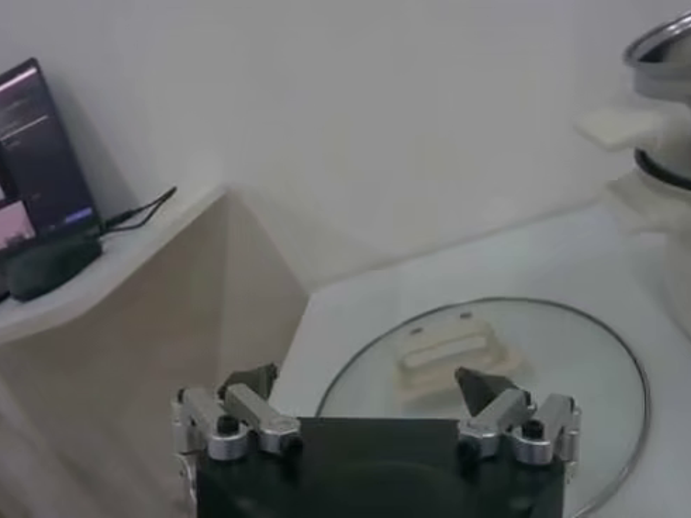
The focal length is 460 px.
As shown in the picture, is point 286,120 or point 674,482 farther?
point 286,120

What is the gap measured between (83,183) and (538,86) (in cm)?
64.4

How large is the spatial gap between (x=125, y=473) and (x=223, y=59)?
896 mm

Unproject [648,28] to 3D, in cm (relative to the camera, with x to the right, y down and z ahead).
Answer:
(34.6, -26.2, 52.1)

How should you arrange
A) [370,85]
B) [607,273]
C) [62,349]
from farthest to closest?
[62,349], [370,85], [607,273]

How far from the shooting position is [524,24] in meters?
0.542

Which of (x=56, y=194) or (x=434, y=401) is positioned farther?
(x=56, y=194)

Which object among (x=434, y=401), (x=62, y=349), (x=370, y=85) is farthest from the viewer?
(x=62, y=349)

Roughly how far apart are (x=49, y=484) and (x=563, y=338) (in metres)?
1.207

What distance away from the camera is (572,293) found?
469 millimetres

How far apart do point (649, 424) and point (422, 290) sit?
307mm

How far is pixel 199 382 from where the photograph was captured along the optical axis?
86.1 centimetres

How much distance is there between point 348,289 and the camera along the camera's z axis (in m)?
0.674

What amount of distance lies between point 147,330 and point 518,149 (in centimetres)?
68.2

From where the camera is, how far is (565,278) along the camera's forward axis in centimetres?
49.5

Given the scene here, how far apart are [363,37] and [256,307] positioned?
0.445 m

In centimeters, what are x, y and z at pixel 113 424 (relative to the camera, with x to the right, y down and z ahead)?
(-47.9, 34.1, 95.1)

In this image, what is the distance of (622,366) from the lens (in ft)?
1.196

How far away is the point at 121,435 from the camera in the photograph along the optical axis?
0.962 meters

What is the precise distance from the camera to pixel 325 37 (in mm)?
590

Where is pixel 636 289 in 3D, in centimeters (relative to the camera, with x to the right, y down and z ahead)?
(27.8, 2.9, 43.6)

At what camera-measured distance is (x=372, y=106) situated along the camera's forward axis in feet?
2.016

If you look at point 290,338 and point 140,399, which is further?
point 140,399
